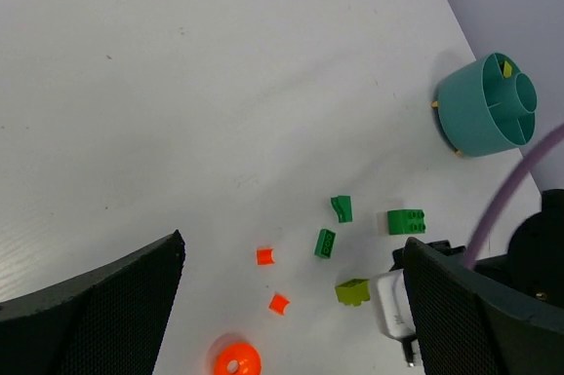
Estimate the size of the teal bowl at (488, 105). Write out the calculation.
Actual size ≈ 14.7 cm
Edge pixels: (441, 128), (534, 87)
Apparent size = √((534 − 441)² + (128 − 87)²) = 102 px
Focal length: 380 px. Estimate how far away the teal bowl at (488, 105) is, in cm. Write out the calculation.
Depth = focal length × actual size ÷ apparent size = 380 × 14.7 ÷ 102 = 54.8 cm
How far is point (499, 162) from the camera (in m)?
0.704
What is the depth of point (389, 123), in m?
0.551
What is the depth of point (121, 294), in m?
0.101
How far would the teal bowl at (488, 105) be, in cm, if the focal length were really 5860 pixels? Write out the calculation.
Depth = focal length × actual size ÷ apparent size = 5860 × 14.7 ÷ 102 = 844.5 cm
